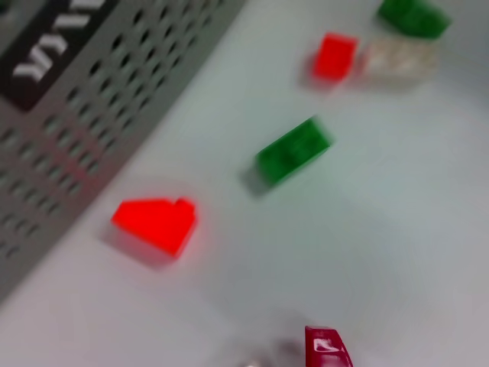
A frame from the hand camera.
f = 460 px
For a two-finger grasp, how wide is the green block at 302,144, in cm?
1.6 cm
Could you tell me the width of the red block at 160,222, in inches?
0.7 in
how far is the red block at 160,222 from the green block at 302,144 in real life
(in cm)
7.2 cm
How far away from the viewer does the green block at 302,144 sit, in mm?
210 mm
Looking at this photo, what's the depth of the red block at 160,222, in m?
0.198 m
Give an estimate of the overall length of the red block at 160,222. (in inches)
1.2 in
